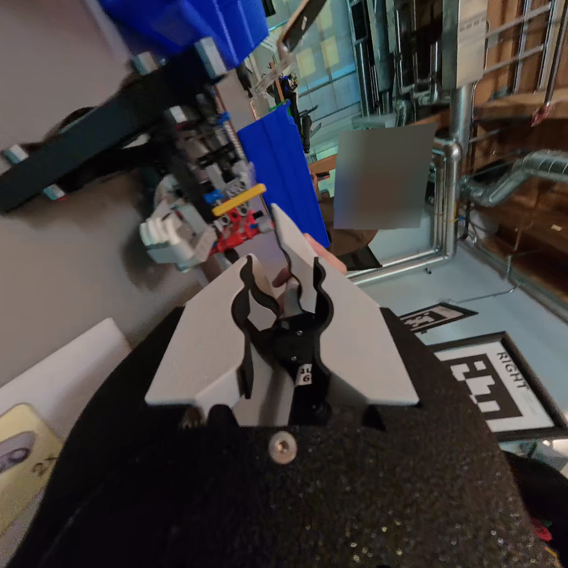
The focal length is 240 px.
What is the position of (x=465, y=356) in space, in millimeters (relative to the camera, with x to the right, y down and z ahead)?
(494, 197, 647)

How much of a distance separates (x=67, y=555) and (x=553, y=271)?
4.275 metres

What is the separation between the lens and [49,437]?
77mm

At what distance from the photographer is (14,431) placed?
0.070m

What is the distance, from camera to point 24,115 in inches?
3.80

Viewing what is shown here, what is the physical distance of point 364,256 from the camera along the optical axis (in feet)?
4.131

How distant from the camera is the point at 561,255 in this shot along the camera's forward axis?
106.80 inches

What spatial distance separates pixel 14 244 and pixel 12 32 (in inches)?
3.82

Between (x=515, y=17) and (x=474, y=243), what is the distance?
2.520 meters

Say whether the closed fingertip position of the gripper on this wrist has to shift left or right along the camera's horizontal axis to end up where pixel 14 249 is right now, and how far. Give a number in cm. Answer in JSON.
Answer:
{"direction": "left", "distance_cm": 9.2}

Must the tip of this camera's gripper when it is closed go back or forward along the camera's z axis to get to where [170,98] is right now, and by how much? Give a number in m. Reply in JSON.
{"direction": "back", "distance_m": 0.074}

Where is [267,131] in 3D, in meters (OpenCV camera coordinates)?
(-0.029, -0.264, 0.413)

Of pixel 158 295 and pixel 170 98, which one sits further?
pixel 158 295

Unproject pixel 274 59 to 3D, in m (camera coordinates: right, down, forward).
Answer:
(-0.185, -4.596, 4.875)

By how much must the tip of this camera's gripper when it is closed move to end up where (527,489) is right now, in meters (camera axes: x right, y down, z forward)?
(0.280, 0.250, 0.120)

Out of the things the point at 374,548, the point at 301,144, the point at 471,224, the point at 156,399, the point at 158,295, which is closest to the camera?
the point at 374,548

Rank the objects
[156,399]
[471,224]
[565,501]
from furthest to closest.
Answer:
[471,224] → [565,501] → [156,399]

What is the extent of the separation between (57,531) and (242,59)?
1.428ft

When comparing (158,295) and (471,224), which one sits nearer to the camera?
(158,295)

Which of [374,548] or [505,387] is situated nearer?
[374,548]

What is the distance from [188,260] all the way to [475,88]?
453.6cm

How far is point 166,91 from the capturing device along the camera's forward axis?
78mm

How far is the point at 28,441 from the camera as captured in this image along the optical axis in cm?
7.2

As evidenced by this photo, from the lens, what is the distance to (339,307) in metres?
0.095

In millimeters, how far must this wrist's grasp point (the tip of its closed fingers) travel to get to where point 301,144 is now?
348

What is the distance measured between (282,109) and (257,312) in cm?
35.9

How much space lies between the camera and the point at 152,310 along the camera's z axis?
132mm
